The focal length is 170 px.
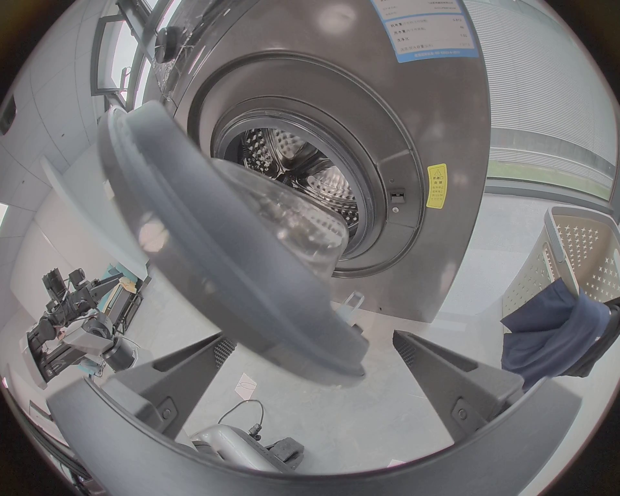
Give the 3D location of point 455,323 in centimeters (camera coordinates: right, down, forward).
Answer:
(45.1, 23.5, 39.3)

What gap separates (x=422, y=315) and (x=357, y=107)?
0.50 metres

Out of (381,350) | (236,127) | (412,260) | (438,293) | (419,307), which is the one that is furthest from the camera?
(381,350)

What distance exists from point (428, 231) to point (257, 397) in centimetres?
74.7

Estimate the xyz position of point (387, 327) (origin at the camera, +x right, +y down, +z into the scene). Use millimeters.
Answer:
(255, 263, 492)

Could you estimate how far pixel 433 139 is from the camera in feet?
0.38

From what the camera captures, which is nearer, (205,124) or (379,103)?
(379,103)

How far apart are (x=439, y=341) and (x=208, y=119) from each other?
755 millimetres

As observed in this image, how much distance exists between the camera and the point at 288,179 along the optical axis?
599 mm

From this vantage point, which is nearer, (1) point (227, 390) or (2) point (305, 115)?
(2) point (305, 115)

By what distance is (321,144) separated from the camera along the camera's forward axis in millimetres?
176

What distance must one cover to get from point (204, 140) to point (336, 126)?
24.8cm

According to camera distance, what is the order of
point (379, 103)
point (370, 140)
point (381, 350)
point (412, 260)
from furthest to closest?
point (381, 350)
point (412, 260)
point (370, 140)
point (379, 103)

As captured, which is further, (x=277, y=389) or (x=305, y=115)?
(x=277, y=389)

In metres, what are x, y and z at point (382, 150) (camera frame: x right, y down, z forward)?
(0.075, -0.100, 0.151)

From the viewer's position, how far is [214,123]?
0.668ft

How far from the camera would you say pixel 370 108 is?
0.12m

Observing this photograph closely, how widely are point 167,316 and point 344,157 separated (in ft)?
5.71

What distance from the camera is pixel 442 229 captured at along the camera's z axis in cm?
18.2

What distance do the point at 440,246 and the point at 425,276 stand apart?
87 millimetres

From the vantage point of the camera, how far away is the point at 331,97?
0.13m

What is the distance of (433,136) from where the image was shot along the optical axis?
11.2 centimetres

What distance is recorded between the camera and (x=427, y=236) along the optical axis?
203mm
